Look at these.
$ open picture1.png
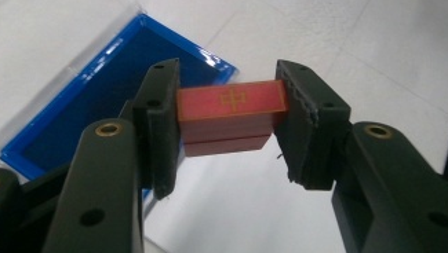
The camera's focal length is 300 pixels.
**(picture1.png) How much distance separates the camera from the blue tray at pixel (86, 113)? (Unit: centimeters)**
roughly 17.8cm

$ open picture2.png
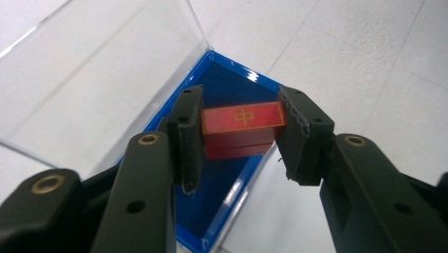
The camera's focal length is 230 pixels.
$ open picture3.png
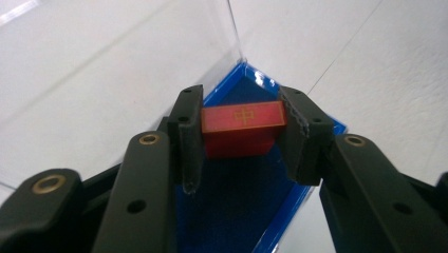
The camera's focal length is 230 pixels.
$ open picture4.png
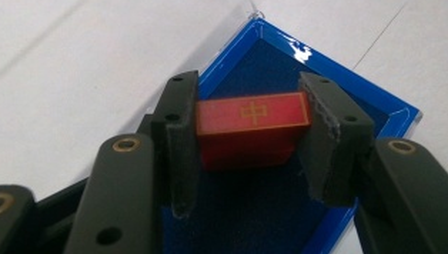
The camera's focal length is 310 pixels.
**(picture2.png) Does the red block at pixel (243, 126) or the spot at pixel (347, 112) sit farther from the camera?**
the spot at pixel (347, 112)

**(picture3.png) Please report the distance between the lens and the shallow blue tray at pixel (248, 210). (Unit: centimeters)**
roughly 12.2cm

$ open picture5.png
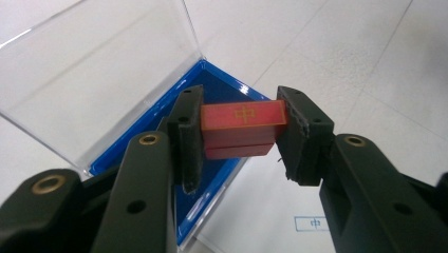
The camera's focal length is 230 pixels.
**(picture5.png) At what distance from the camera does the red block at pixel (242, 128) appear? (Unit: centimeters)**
roughly 9.7cm

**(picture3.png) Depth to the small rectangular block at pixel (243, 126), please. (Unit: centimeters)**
roughly 9.8cm

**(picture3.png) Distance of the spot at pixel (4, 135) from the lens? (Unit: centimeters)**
roughly 14.7cm

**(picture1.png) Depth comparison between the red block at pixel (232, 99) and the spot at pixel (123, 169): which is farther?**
the red block at pixel (232, 99)

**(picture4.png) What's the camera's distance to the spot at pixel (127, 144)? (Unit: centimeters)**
roughly 7.9cm

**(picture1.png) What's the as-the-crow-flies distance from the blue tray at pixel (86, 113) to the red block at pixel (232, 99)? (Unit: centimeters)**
roughly 11.8cm

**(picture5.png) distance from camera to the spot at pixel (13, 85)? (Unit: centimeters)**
roughly 19.7cm

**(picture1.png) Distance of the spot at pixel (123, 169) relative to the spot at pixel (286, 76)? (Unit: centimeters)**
roughly 6.4cm

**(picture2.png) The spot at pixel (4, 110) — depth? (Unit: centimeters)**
roughly 18.6cm

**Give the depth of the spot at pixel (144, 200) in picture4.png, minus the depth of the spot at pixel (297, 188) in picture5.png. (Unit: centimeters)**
-11.9cm

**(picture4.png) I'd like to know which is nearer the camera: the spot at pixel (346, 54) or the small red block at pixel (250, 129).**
the small red block at pixel (250, 129)

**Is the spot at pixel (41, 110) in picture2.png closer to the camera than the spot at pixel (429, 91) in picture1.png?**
yes

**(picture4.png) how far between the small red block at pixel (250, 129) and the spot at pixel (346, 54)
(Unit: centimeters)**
roughly 8.6cm

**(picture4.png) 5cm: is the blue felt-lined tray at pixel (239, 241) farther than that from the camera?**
yes

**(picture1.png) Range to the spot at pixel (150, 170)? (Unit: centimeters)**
roughly 8.6cm

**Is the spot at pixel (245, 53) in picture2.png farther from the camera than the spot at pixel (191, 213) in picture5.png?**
yes

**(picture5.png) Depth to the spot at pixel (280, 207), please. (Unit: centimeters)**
roughly 17.2cm

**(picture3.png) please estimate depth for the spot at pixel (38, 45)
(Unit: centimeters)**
roughly 17.6cm

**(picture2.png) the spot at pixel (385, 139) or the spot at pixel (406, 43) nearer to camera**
the spot at pixel (385, 139)

